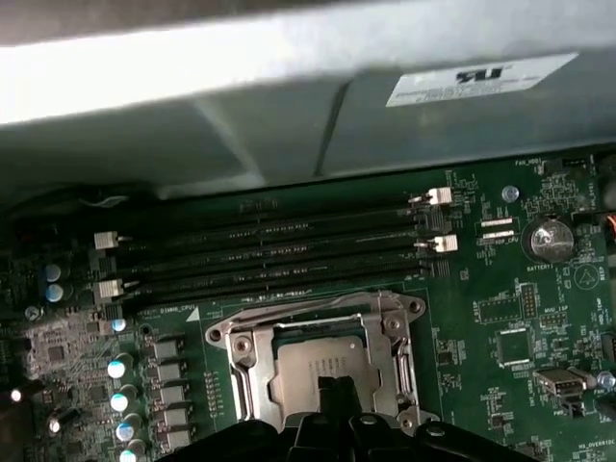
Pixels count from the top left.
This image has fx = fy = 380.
- Of the cpu cover seen at column 242, row 370 and pixel column 272, row 116, which sits deeper in the scene?
- the cpu cover seen at column 242, row 370
- How far does pixel column 285, row 325 sit from pixel column 511, row 418 (cm)?
- approx. 11.9 cm
- Tell me how far into the scene pixel column 503, row 405 sits, measured from the camera. (Unit: cm)
- approx. 18.2 cm
- Camera distance of pixel column 219, row 376 (cm)?
- approx. 17.8 cm
